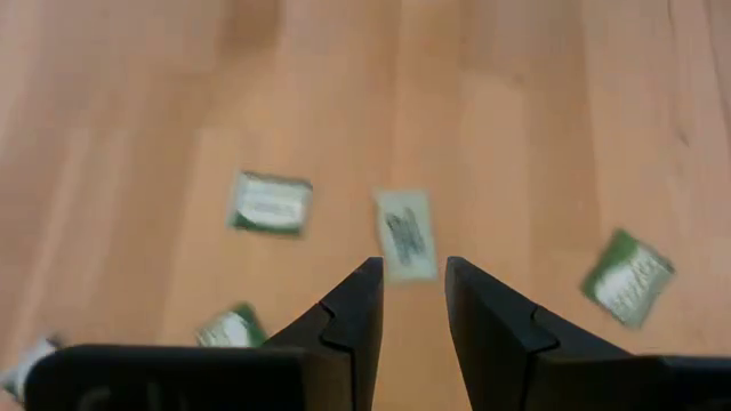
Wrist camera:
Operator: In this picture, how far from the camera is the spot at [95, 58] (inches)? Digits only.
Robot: 11.2
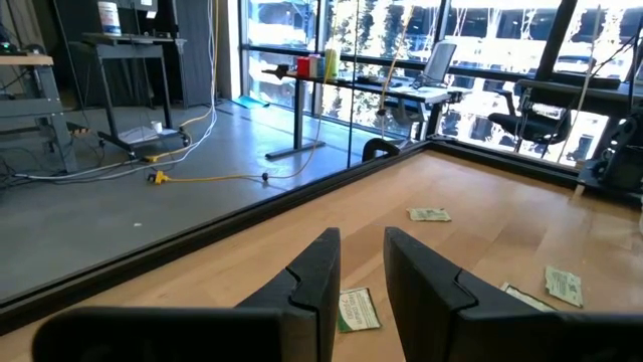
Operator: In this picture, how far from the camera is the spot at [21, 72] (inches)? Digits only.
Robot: 90.3
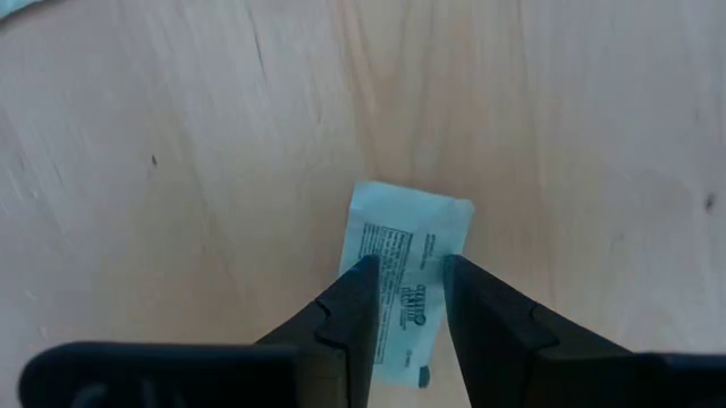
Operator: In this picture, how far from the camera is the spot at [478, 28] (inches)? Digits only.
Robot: 3.8
